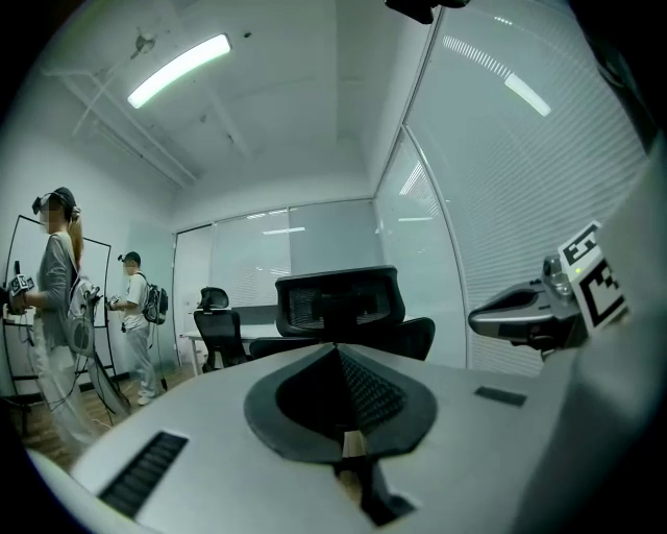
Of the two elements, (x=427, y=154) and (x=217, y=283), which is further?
(x=217, y=283)

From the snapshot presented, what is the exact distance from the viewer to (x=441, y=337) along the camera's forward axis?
1.02m

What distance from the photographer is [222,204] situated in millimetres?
2240

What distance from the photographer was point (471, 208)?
0.68 meters

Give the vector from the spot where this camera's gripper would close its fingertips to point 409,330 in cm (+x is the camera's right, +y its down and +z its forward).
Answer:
(18.2, 10.6, 25.1)

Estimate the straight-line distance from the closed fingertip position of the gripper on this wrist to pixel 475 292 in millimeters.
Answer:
1016

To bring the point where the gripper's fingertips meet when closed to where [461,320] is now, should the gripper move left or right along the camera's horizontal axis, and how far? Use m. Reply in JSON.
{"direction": "right", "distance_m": 0.815}

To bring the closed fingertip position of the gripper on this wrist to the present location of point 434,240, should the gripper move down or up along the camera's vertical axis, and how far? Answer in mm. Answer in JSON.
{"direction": "up", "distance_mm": 255}

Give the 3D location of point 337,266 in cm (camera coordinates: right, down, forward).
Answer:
(4.4, -0.8, 210.2)

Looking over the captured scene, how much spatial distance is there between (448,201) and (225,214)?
2890mm

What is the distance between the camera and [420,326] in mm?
365

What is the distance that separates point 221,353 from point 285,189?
2351 mm

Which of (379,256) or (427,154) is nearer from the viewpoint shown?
(427,154)

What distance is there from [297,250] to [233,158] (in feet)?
7.71

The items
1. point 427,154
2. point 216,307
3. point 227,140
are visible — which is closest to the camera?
point 427,154

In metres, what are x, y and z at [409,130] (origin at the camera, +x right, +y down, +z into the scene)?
(0.654, -1.187, 1.038)

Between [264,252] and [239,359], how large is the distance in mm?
1398

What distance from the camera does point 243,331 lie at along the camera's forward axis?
61.44 inches

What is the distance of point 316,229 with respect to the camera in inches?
86.41

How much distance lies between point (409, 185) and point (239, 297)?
2.44 m

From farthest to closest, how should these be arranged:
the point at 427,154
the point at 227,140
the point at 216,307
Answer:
the point at 227,140 > the point at 216,307 > the point at 427,154

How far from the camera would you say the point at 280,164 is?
94.69 inches

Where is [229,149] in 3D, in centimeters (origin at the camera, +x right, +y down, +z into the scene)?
(-188.4, -213.1, 214.9)

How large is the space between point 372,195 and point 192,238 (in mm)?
3087

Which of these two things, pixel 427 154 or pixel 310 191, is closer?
pixel 427 154

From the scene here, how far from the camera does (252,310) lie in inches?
76.57

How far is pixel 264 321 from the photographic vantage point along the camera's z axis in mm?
1920
